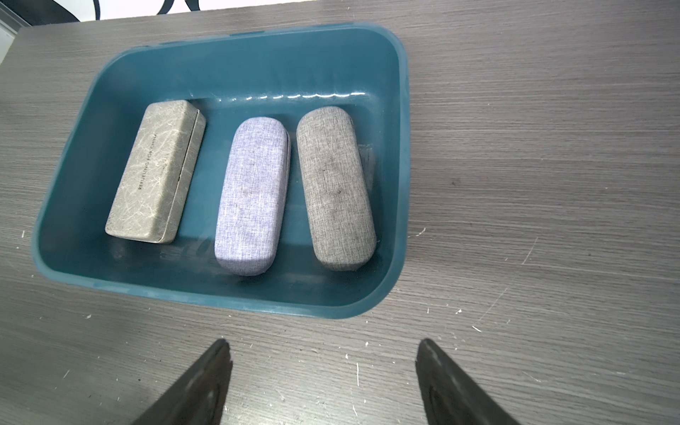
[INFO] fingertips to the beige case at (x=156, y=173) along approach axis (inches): 7.0
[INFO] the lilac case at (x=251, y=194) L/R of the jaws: left
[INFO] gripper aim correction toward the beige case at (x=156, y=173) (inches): left: 7.3, up: 0.4
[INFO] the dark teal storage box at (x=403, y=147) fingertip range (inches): 5.4
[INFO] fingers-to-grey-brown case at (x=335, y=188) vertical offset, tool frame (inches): up: 0.5
